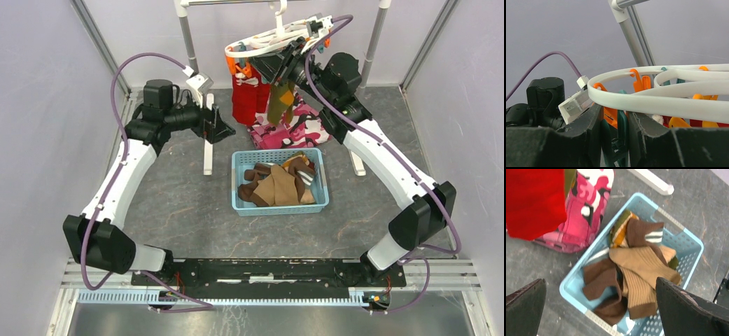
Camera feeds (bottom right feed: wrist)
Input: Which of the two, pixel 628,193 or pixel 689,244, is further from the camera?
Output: pixel 628,193
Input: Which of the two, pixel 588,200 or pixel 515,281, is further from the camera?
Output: pixel 588,200
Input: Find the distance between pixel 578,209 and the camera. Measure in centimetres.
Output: 43
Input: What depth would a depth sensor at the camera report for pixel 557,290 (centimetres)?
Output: 40
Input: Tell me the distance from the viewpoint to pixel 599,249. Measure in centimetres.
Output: 45
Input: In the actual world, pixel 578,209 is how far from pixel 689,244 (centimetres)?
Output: 28
